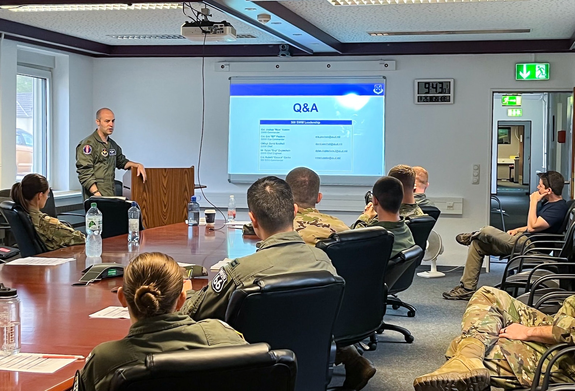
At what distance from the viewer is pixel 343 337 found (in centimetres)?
303

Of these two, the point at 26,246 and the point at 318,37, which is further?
the point at 318,37

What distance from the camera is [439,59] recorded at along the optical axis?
7086mm

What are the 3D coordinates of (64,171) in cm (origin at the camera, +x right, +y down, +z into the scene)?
(-276, -30, 743)

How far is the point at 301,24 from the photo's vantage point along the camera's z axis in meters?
5.67

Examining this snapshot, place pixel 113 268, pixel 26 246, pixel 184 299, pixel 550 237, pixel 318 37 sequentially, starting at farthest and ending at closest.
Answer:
pixel 318 37
pixel 550 237
pixel 26 246
pixel 113 268
pixel 184 299

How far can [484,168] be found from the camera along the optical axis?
23.1 feet

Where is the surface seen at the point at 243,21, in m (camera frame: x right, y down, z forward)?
(-0.38, -1.54, 5.30)

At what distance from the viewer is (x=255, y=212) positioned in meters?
2.31

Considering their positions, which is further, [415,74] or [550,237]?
[415,74]

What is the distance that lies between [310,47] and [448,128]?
1.88 meters

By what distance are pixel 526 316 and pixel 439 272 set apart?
155 inches

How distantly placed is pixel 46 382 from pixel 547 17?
545 centimetres

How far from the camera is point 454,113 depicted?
708 centimetres

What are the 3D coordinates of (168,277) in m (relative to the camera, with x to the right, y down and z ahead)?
(-0.30, 0.21, 1.51)

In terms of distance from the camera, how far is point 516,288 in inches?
167

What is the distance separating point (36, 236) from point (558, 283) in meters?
3.40

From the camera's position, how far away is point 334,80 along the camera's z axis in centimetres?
730

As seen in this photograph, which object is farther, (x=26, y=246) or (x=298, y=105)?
(x=298, y=105)

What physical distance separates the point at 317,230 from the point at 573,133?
473 cm

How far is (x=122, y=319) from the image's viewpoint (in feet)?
6.95

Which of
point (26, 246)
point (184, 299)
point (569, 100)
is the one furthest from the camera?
point (569, 100)

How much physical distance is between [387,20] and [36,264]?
13.1 feet
